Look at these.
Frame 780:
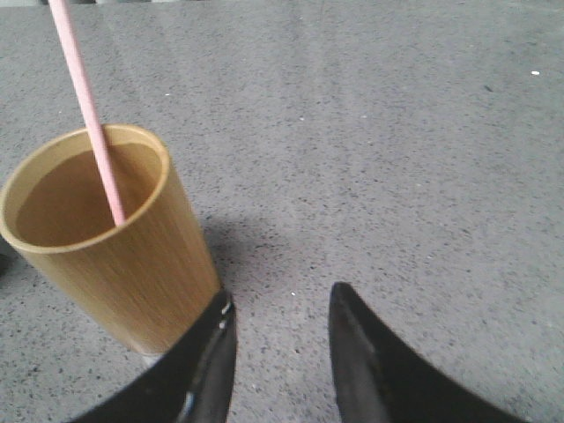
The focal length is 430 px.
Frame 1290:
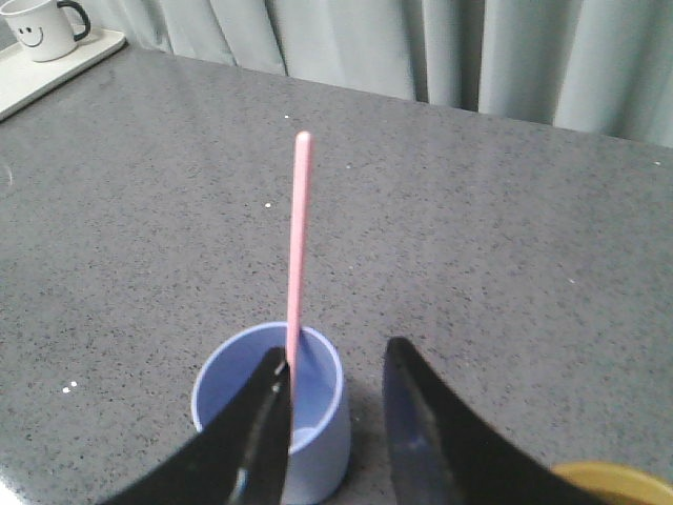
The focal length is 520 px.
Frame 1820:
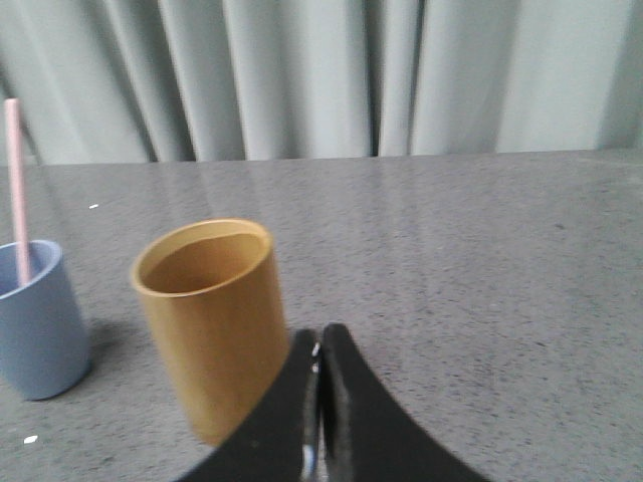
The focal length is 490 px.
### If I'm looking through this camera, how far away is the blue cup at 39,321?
34.3 centimeters.

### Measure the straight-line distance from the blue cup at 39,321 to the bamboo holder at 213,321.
15.3 centimeters.

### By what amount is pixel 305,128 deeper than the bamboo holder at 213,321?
45.4 centimeters.

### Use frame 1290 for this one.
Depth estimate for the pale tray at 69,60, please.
84.9 centimeters.

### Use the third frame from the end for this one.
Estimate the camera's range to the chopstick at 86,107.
22.5 centimeters.

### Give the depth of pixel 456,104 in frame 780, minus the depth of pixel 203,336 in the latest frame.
13.5 centimeters.

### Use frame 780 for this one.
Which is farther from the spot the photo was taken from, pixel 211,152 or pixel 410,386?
Pixel 211,152.

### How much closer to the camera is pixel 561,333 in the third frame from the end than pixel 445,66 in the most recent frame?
34.6 centimeters.

